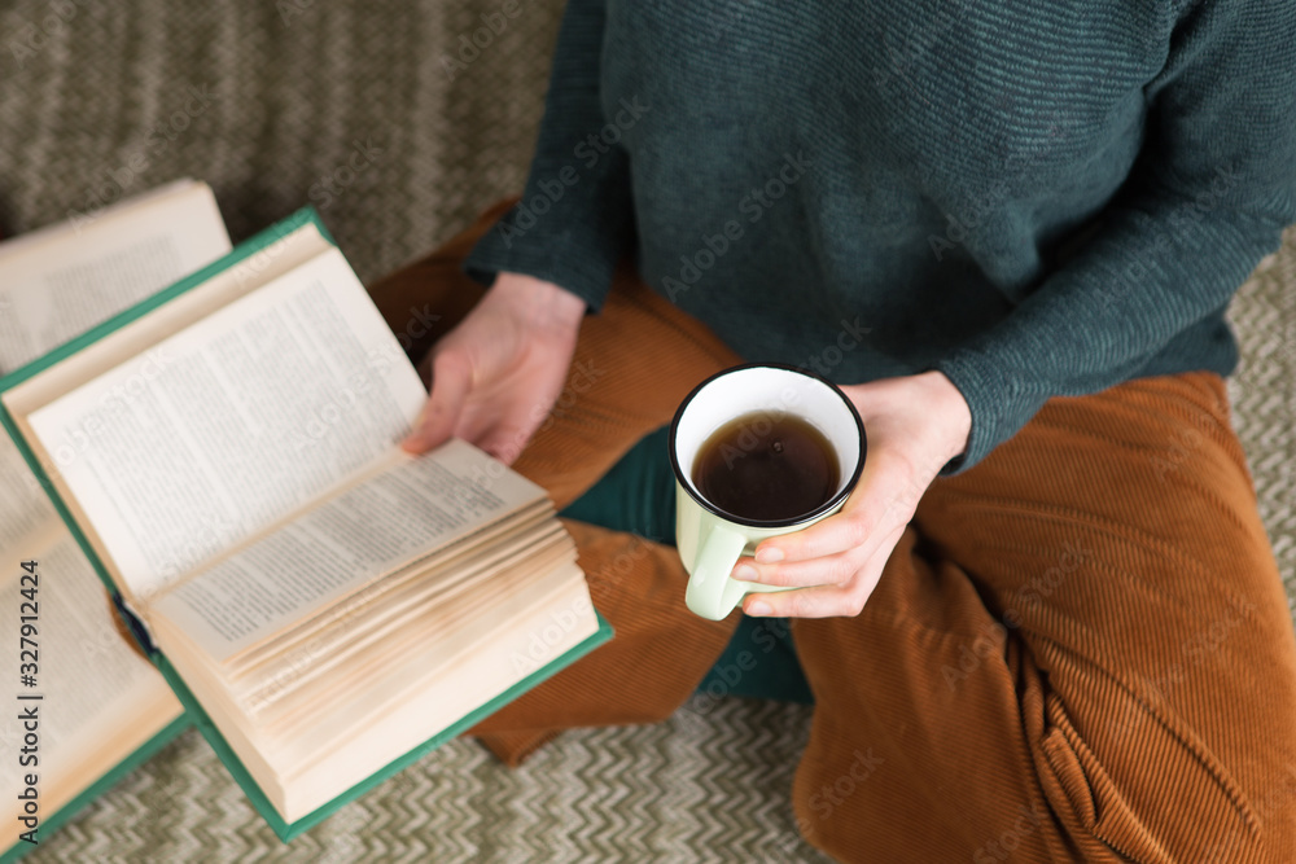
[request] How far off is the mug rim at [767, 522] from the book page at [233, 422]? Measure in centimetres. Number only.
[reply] 30.1
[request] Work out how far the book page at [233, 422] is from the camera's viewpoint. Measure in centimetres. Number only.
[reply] 73.3
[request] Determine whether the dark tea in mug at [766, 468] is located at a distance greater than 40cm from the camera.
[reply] yep
